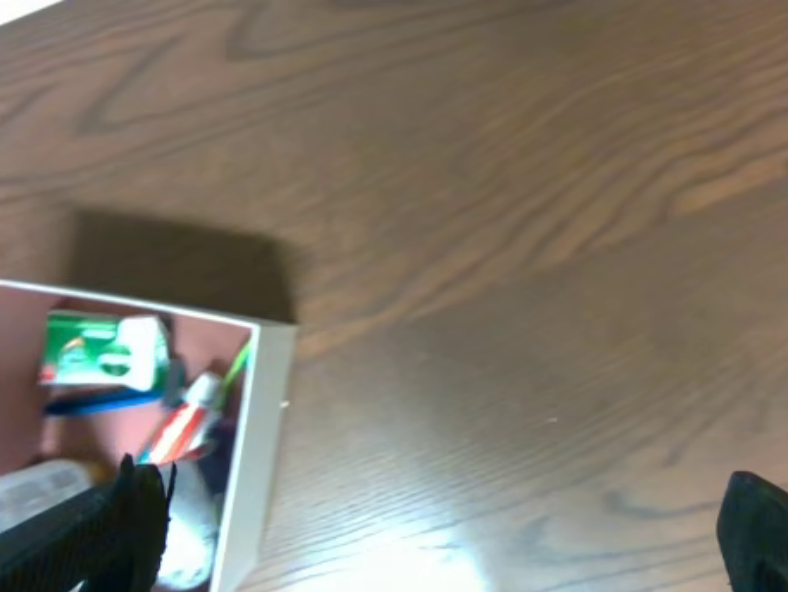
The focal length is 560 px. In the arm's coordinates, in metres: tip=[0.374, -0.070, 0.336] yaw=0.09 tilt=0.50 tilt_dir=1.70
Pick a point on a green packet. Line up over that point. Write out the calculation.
Green packet: pixel (104, 347)
Where the gripper would land: (453, 383)
Gap right in the picture ≈ -0.265 m
Gap up in the picture ≈ 0.026 m
Picture right, in the arm's axes = (cos(yaw), sin(yaw)) = (cos(0.09), sin(0.09)) = (0.996, 0.090)
Picture up, in the arm's axes = (-sin(yaw), cos(yaw)) = (-0.090, 0.996)
Move = gap right × picture right + gap up × picture up = -0.265 × (0.996, 0.090) + 0.026 × (-0.090, 0.996) = (-0.266, 0.002) m
Goal = tip + move = (0.374, -0.070) + (-0.266, 0.002) = (0.108, -0.068) m
Distance to move = √((-0.266)² + 0.002²) = 0.266 m
Lined up before moving (within 0.02 m)? 0.266 ≥ 0.02, so no
